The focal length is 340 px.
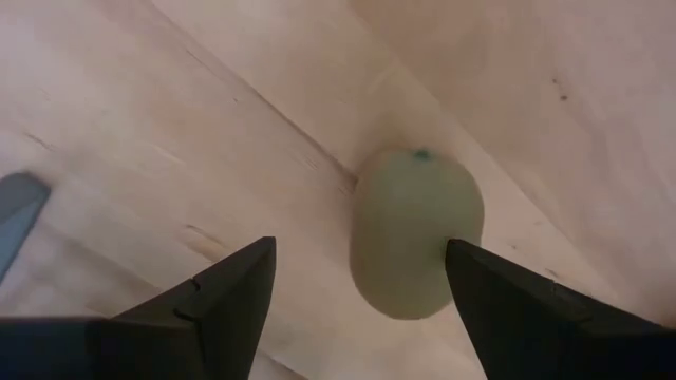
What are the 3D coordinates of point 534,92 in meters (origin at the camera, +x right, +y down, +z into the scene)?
(0.076, -0.038, 0.130)

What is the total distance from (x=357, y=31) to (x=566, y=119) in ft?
0.293

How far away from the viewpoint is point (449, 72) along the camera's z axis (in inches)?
5.05

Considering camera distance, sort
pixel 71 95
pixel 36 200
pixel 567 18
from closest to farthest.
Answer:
pixel 567 18 → pixel 71 95 → pixel 36 200

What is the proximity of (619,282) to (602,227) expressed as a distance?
0.040 metres

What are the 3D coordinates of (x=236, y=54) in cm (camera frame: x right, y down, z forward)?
(-3.8, -5.3, 13.0)

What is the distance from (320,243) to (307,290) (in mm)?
36

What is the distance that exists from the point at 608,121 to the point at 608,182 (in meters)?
0.029

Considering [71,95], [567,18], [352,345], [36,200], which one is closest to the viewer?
[567,18]

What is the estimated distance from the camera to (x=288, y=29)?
0.409ft

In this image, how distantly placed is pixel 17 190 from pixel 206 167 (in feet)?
0.310

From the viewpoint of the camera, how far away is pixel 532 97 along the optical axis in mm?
131

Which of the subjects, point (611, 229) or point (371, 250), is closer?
point (371, 250)

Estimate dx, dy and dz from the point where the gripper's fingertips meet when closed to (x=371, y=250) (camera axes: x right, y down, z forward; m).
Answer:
(0.003, 0.003, 0.019)

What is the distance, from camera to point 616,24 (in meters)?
0.116

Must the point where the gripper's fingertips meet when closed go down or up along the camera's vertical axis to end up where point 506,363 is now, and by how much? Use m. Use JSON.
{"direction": "down", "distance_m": 0.020}

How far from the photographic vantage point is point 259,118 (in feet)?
0.470

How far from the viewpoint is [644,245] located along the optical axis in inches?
6.37

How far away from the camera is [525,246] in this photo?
0.548ft

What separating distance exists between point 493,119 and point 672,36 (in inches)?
2.41

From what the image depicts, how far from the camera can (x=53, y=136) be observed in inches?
6.08

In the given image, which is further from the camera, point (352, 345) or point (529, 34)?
point (352, 345)

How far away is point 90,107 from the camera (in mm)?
146

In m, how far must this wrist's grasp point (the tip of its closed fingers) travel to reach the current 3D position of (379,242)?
0.016

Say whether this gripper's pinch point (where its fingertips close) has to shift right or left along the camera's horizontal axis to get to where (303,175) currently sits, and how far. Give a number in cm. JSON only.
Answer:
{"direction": "left", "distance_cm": 2.5}

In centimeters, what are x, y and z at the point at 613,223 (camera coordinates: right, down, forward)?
(12.9, 1.4, 15.7)

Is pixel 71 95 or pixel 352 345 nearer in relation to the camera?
pixel 71 95
